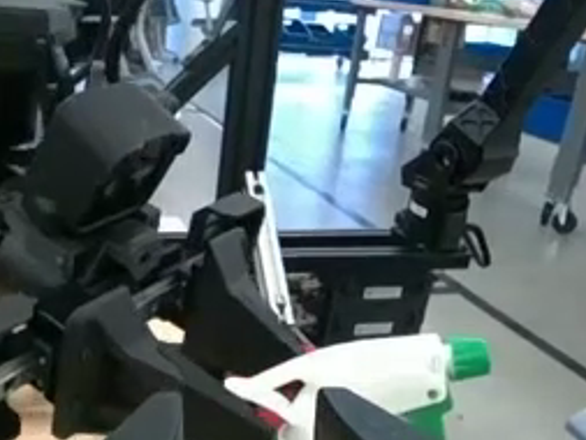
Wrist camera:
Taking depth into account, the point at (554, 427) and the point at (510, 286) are 40.6 in apart.
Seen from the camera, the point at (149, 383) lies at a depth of 10.1 in.
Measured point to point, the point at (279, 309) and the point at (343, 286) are 5.3 in apart.
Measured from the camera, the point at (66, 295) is 10.7 in away.
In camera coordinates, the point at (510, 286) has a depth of 122.1 in.
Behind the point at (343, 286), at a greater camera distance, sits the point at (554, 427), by 52.2 in.
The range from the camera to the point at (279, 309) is 26.9 in.
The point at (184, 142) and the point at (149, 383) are 3.9 in apart.
